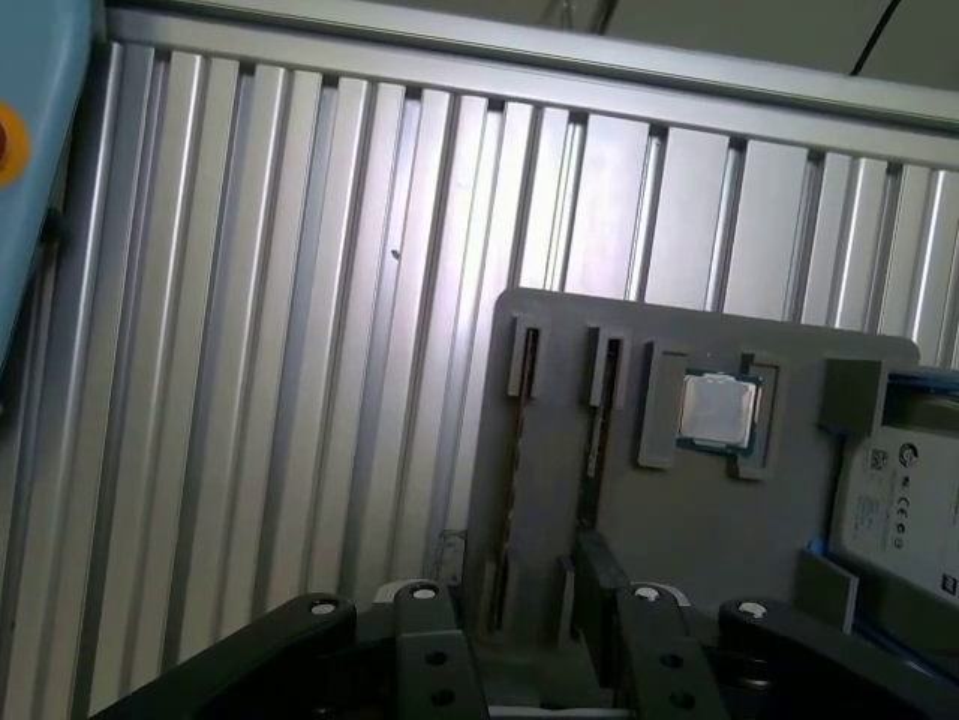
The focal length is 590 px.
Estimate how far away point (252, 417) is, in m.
0.28
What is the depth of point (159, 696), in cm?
7.8
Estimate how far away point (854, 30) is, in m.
0.29
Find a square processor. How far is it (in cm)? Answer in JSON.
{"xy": [721, 404], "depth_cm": 27.0}
